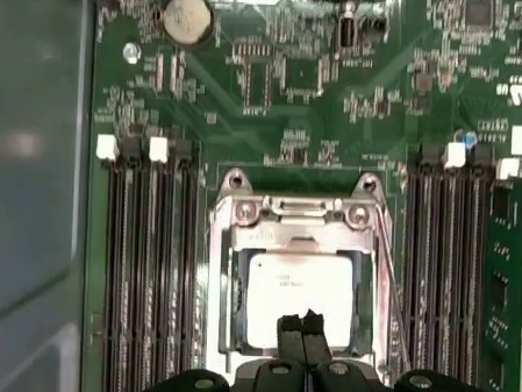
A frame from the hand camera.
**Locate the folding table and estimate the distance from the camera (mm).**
No folding table in view

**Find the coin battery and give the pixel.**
(186, 19)

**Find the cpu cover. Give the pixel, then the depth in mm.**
(295, 216), 188 millimetres

